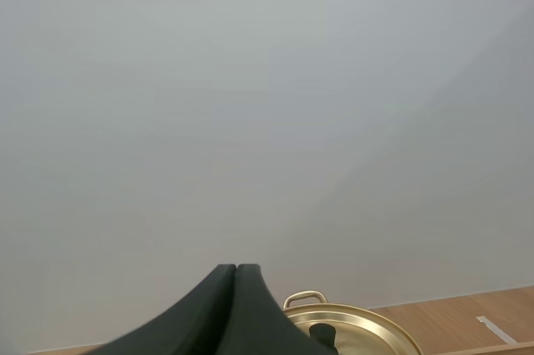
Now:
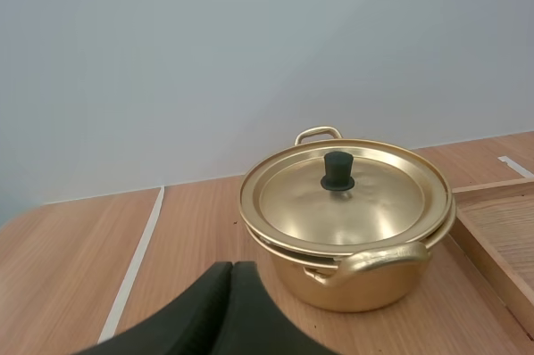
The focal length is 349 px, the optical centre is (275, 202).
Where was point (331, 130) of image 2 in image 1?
[317, 294]
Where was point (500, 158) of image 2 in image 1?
[478, 318]
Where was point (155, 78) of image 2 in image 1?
[161, 237]
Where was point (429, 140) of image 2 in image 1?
[411, 297]
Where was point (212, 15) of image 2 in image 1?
[216, 189]
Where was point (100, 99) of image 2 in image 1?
[107, 253]
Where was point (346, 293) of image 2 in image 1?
out of view
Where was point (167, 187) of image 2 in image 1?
hidden
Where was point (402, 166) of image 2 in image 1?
[383, 335]
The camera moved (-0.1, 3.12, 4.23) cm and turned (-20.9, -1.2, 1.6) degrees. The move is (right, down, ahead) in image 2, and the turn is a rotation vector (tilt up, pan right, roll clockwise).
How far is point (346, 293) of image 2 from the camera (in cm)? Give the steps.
Same point in image 1: out of view, so can't triangulate
Estimated depth ~ 24.6 cm
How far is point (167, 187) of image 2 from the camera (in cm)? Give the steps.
Same point in image 1: hidden, so can't triangulate
Estimated depth ~ 49.8 cm
